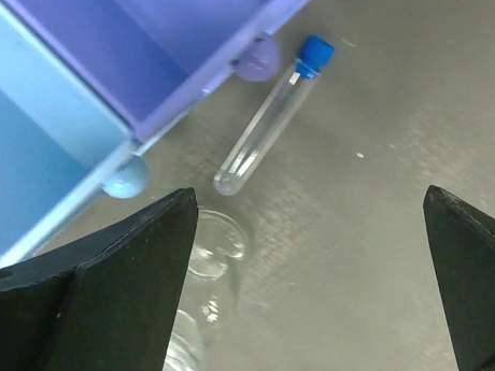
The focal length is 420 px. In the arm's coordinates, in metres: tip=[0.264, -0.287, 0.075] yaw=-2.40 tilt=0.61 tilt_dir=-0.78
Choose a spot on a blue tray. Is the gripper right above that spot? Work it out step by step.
Blue tray: at (117, 16)
Spot straight below the gripper: (314, 153)
Error right in the image: about -0.081 m
Error up in the image: about 0.065 m
Image right, in the arm's axes = (cos(yaw), sin(yaw)) = (cos(-2.40), sin(-2.40)) = (-0.737, -0.675)
Image up, in the arm's axes = (-sin(yaw), cos(yaw)) = (0.675, -0.737)
Move = error right * image right + error up * image up = -0.081 * (-0.737, -0.675) + 0.065 * (0.675, -0.737) = (0.104, 0.007) m
Target = tip + move = (0.264, -0.287) + (0.104, 0.007) = (0.368, -0.280) m
Distance to move = sqrt(0.104^2 + 0.007^2) = 0.104 m
Lined up (within 0.02 m)? 0.104 >= 0.02, so no
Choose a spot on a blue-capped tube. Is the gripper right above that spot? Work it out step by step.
Blue-capped tube: at (273, 115)
Spot straight below the gripper: (314, 153)
Error right in the image: about -0.020 m
Error up in the image: about 0.020 m
Image right, in the arm's axes = (cos(yaw), sin(yaw)) = (cos(-2.40), sin(-2.40)) = (-0.737, -0.675)
Image up, in the arm's axes = (-sin(yaw), cos(yaw)) = (0.675, -0.737)
Move = error right * image right + error up * image up = -0.020 * (-0.737, -0.675) + 0.020 * (0.675, -0.737) = (0.028, -0.001) m
Target = tip + move = (0.264, -0.287) + (0.028, -0.001) = (0.292, -0.288) m
Distance to move = sqrt(0.028^2 + (-0.001)^2) = 0.028 m
Lined up (within 0.02 m)? 0.028 >= 0.02, so no
